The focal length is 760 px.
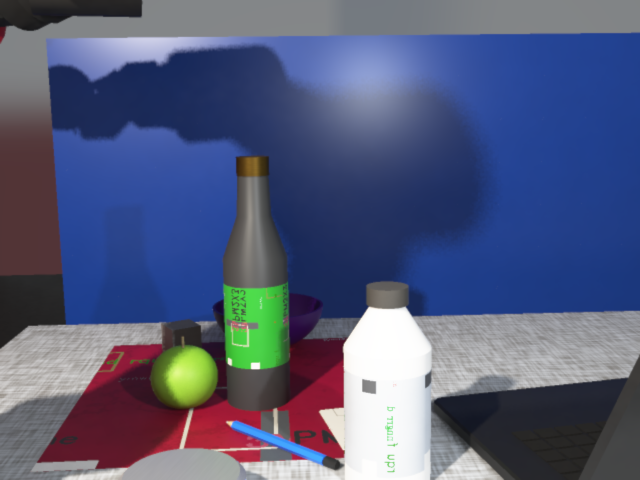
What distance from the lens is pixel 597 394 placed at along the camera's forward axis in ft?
2.27

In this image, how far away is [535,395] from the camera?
0.69 meters

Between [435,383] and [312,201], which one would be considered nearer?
[435,383]

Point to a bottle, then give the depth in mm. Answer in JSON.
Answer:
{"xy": [387, 391], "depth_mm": 521}

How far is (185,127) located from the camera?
1157 millimetres

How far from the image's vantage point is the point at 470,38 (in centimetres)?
115.4

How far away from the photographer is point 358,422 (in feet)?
1.75

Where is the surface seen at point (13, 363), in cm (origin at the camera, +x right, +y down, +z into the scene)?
(-34.1, 13.7, 84.1)

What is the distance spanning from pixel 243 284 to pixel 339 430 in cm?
15.3

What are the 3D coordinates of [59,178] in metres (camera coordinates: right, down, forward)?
(-0.400, -0.094, 1.161)

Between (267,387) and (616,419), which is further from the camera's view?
(267,387)

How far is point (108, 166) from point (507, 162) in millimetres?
619

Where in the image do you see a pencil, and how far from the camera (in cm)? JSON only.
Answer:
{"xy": [285, 445], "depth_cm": 60.8}

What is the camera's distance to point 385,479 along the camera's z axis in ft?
1.74

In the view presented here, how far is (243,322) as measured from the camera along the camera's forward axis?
2.240ft

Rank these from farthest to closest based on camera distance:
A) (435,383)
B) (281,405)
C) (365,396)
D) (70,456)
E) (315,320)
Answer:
1. (315,320)
2. (435,383)
3. (281,405)
4. (70,456)
5. (365,396)

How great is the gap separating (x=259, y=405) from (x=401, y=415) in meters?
0.21

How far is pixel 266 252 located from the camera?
2.222 ft

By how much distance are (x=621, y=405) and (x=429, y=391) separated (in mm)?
156
